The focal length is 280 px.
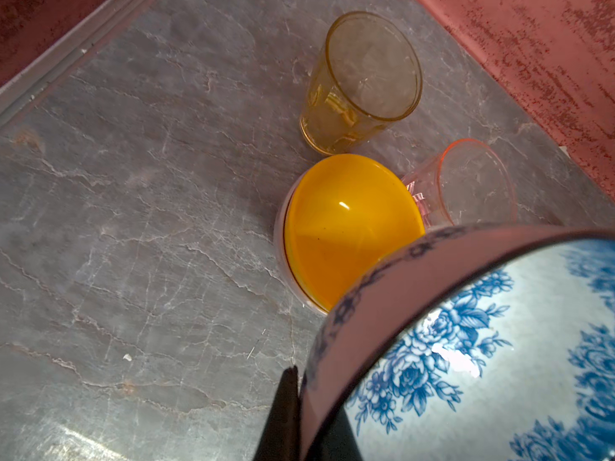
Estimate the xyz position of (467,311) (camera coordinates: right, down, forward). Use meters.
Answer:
(0.065, 0.031, 0.117)

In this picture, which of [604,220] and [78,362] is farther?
[604,220]

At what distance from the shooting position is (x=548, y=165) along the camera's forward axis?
41.0cm

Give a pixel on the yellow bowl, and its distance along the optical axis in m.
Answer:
[342,233], 0.233 m

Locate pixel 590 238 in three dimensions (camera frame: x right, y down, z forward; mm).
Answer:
(76, 2, 77)

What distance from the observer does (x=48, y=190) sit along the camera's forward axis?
203 mm

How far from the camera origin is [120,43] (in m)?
0.232

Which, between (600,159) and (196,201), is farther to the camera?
(600,159)

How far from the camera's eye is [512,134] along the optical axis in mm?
393

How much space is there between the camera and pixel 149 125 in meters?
0.232

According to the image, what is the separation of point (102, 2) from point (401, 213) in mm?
345

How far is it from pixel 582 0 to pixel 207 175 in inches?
17.66

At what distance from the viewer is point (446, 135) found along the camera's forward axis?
1.148ft

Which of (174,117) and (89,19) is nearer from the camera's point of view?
(174,117)

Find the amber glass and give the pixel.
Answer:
[364,80]

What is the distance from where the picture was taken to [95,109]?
0.723 feet

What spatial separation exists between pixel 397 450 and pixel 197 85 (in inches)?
11.00

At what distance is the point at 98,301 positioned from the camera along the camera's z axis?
0.671ft

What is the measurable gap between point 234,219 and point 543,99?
48.0 centimetres
